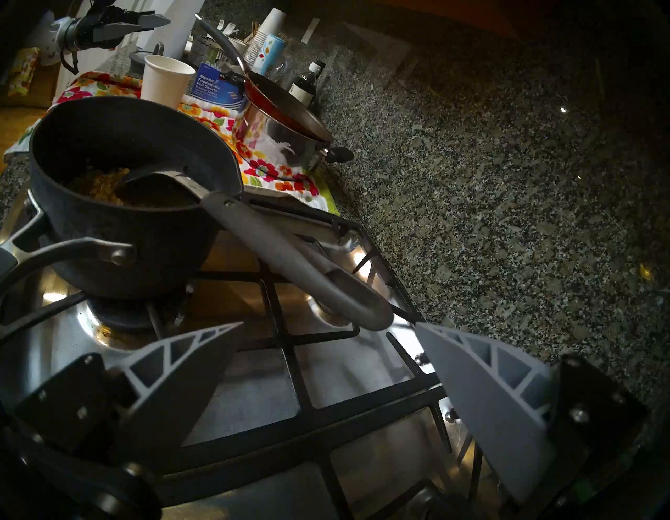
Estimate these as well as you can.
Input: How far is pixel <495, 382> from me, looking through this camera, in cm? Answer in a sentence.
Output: The distance between the lens and pixel <495, 382> is 6.1 centimetres.
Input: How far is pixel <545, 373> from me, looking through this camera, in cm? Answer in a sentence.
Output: The distance between the lens and pixel <545, 373> is 5.7 centimetres.
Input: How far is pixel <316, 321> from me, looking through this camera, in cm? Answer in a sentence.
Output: The distance between the lens and pixel <316, 321> is 27.2 centimetres.
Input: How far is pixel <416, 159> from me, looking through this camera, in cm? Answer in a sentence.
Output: The distance between the lens and pixel <416, 159> is 48.6 centimetres.
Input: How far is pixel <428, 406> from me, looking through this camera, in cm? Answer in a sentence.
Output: The distance between the lens and pixel <428, 406> is 26.9 centimetres.
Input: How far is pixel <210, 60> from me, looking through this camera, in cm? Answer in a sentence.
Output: The distance between the lens and pixel <210, 60> is 57.4 centimetres.
